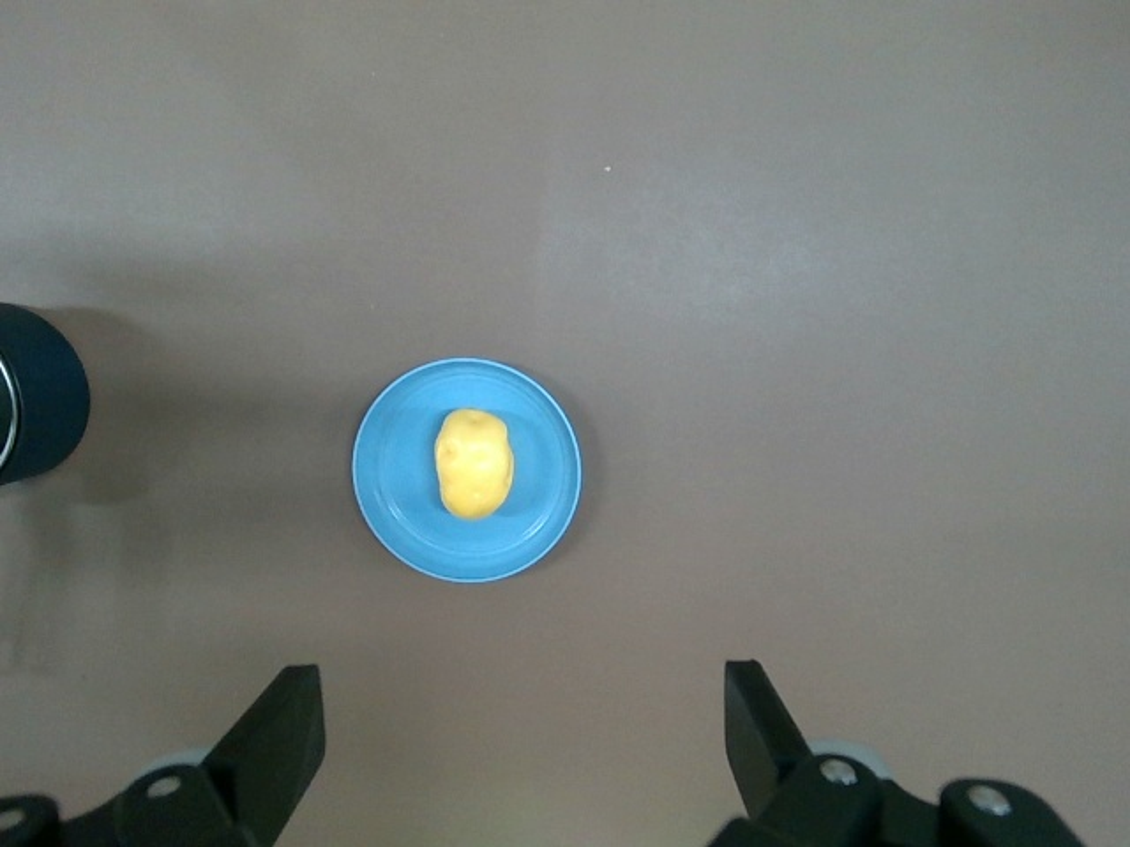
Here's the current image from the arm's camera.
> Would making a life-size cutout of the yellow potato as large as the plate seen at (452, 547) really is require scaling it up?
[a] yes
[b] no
a
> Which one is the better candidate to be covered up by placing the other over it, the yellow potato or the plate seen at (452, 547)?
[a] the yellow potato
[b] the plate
a
